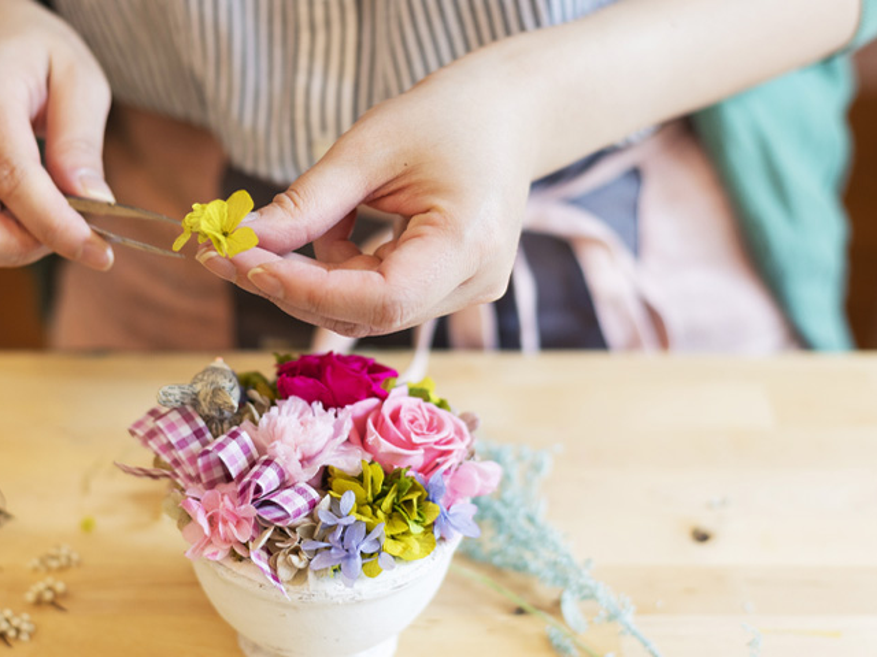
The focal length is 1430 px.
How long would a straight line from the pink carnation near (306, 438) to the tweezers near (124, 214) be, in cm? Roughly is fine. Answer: 15cm.
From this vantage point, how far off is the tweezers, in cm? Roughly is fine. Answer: 64cm.
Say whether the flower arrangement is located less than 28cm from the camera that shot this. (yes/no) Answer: No.
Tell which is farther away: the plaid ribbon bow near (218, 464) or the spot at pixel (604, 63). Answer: The spot at pixel (604, 63).
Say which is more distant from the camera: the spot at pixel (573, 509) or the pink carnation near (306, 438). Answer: The spot at pixel (573, 509).
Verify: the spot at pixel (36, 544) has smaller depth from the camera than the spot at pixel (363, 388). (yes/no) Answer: No.
